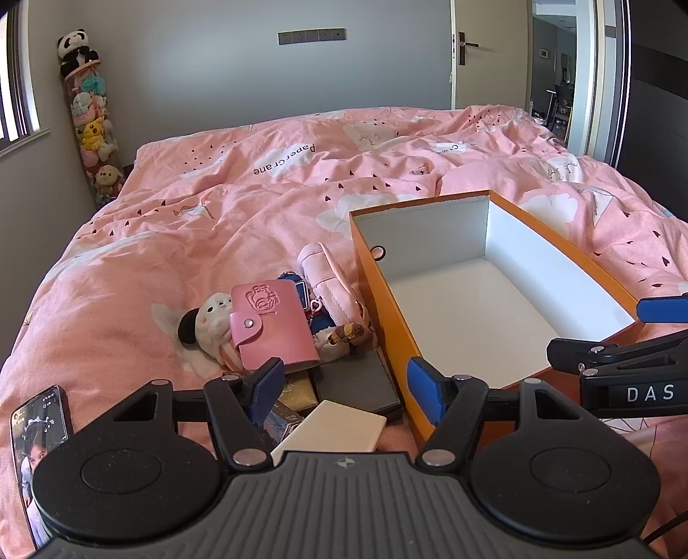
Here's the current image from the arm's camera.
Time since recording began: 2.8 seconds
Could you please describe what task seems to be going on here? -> The gripper seems to be about to tidy the small items on the bed into the open box.
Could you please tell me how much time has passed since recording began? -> 2.8 seconds
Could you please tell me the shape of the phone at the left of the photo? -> Rectangular with rounded corners
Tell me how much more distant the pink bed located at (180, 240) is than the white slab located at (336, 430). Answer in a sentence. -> Relative to the white slab located at (336, 430), the pink bed located at (180, 240) is further back by 26.1cm.
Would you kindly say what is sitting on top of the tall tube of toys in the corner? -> A panda plush toy
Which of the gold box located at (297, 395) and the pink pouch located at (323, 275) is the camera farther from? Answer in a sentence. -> Between the gold box located at (297, 395) and the pink pouch located at (323, 275), the object deeper in the scene is the pink pouch.
